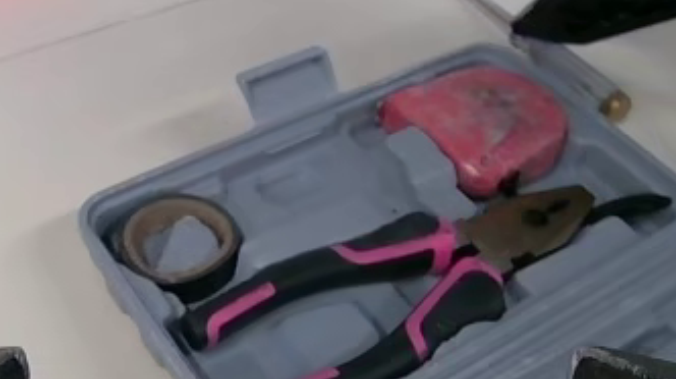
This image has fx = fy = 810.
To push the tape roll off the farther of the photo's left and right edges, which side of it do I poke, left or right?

left

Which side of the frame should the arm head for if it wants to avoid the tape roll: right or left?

right

